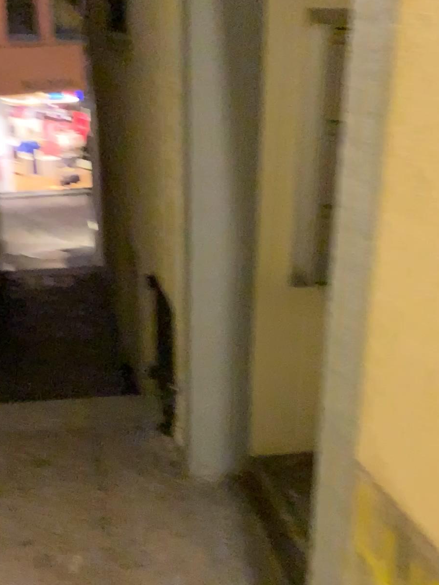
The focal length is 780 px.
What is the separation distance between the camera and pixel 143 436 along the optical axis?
145 inches

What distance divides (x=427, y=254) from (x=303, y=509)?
1994mm

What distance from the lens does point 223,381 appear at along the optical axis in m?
3.25

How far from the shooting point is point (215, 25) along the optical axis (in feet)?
9.05

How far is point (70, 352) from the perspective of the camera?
4.54 m

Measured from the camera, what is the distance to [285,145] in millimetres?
2906

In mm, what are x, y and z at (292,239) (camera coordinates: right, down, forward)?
(281, -201, 3002)

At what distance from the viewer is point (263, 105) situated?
2.90m

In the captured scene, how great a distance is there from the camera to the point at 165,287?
340cm

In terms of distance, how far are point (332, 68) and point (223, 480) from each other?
173 centimetres

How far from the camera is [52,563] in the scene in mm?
2781

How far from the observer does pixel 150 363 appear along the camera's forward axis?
13.7 feet

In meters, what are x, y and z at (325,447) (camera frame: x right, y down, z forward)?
(0.22, 0.31, 1.56)

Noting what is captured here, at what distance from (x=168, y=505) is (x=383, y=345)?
2.07 meters

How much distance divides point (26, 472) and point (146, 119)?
5.30 ft

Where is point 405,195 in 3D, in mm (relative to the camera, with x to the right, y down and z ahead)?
(279, -144, 1176)
